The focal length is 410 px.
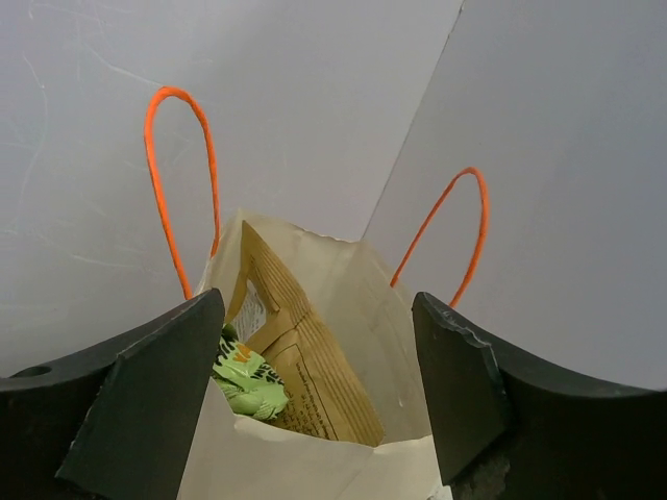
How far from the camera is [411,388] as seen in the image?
0.270 m

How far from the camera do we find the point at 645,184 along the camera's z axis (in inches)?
14.66

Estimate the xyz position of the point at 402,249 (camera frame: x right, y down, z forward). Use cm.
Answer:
(10.0, -1.0, 59.2)

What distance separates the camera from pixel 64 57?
0.322 metres

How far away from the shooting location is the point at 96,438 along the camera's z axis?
0.071m

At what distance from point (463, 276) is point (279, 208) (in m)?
0.249

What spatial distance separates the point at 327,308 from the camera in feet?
1.262

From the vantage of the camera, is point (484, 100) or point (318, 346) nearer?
point (318, 346)

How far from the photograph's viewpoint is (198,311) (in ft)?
0.407

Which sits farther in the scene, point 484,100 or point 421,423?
point 484,100

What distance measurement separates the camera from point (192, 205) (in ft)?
1.483

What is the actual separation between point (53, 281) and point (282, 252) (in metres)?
0.248

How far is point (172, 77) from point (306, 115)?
15.6 cm

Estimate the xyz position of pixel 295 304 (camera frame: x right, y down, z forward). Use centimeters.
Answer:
(-2.4, 3.0, 25.3)

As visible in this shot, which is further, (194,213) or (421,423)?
(194,213)

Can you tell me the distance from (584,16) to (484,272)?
0.289 meters

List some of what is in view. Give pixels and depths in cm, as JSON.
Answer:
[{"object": "paper bag", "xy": [365, 302], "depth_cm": 35.3}, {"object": "crinkled green packet", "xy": [248, 377], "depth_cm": 20.3}]

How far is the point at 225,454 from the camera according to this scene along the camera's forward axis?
15.2cm
